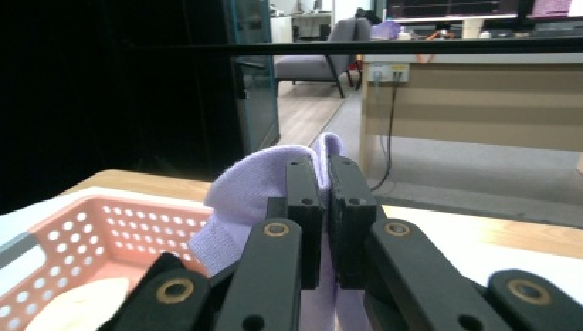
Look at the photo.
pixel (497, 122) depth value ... 1.27 m
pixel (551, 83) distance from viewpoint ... 1.15 m
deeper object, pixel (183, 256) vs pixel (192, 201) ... pixel (192, 201)
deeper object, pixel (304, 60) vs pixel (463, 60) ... pixel (304, 60)
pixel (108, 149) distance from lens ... 1.38 m
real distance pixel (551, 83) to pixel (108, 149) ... 1.83 m
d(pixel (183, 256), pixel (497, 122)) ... 1.38 m
